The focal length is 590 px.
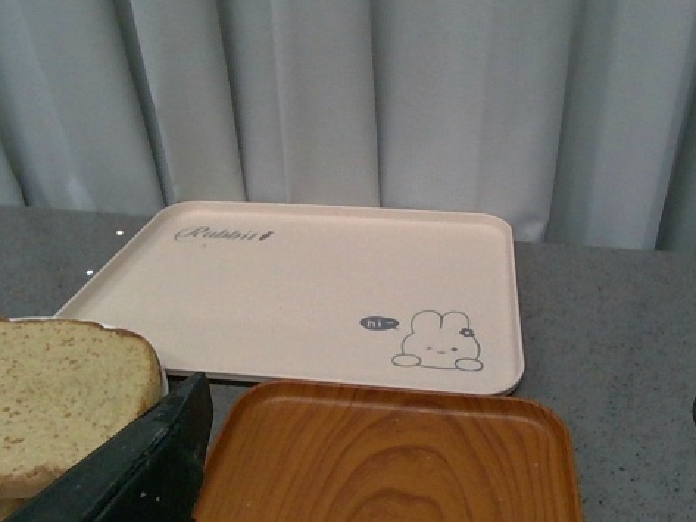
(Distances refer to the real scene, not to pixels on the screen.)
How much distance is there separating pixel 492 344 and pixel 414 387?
79 millimetres

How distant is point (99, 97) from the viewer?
612mm

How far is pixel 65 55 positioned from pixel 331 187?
0.953ft

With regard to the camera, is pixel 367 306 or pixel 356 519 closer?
pixel 356 519

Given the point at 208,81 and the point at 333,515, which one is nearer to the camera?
the point at 333,515

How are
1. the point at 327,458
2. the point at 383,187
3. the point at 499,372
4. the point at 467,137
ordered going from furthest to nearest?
the point at 383,187 → the point at 467,137 → the point at 499,372 → the point at 327,458

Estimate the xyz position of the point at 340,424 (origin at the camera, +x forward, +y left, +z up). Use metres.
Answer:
(0.396, 0.004, -0.110)

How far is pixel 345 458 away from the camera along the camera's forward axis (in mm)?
373

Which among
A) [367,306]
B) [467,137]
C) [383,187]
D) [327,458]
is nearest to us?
[327,458]

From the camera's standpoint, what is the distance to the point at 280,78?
0.558 meters

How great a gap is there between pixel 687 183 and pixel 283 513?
0.486 m

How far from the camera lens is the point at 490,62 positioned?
51.8 centimetres

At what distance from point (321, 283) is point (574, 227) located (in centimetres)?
27.2

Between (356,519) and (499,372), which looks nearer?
(356,519)

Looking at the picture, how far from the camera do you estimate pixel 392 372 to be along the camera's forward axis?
44.1 centimetres

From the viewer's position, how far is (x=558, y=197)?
58.8cm

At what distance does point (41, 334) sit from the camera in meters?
0.379

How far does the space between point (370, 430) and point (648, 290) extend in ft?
0.979

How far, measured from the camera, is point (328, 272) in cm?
55.8

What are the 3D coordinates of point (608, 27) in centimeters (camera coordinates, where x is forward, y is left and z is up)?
(49.1, -22.7, 20.5)

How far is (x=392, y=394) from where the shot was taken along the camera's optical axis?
40.6 cm

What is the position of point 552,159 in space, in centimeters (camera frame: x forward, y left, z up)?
(55.6, -19.9, 9.9)

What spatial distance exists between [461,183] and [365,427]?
29.6cm
